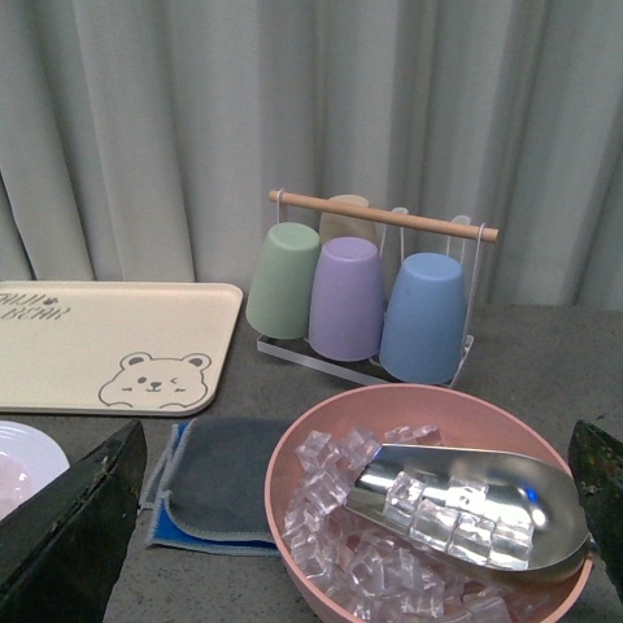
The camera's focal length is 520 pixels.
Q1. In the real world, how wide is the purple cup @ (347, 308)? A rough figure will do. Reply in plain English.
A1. Probably around 0.07 meters.

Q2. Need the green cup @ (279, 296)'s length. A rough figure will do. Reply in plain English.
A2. close to 0.12 meters

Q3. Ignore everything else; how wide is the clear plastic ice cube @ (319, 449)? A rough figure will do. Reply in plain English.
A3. 0.03 meters

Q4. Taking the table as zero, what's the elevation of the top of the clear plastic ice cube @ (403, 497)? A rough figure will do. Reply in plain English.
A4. Its top is 0.09 meters up.

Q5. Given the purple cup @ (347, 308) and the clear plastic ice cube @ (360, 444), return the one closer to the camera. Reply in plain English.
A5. The clear plastic ice cube is in front.

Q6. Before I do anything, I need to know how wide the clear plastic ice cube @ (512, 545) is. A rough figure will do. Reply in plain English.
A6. 0.02 meters, roughly.

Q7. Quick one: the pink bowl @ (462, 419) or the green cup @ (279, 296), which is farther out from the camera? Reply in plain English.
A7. The green cup is the more distant one.

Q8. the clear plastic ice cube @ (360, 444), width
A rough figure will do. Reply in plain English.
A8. Close to 0.03 meters.

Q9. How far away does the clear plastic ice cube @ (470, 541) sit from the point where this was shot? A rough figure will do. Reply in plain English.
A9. Looks like 0.31 meters.

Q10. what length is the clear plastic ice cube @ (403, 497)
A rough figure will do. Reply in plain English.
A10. It's about 0.03 meters long.

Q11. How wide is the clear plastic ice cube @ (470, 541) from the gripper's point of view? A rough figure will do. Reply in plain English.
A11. Best guess: 0.02 meters.

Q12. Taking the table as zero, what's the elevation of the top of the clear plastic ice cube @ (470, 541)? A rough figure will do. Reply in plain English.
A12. Its top is 0.09 meters up.

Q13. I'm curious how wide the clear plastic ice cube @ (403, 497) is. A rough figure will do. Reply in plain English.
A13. It's about 0.02 meters across.

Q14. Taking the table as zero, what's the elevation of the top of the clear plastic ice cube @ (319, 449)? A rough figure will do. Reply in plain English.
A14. Its top is 0.09 meters up.

